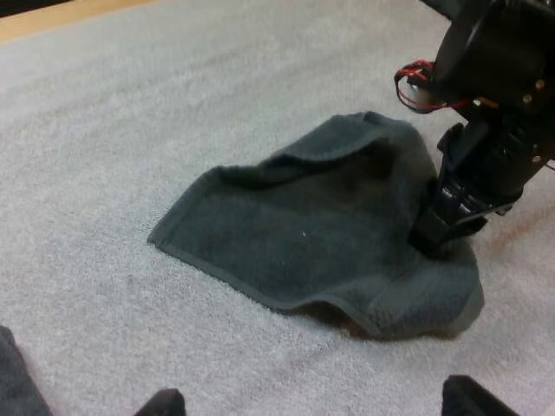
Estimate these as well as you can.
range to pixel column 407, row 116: 546 millimetres.
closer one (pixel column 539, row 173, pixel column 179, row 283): Pixel column 179, row 283.
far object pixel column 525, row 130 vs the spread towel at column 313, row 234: The spread towel at column 313, row 234.
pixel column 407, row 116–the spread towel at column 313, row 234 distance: 192 millimetres.
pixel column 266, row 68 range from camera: 553 millimetres.
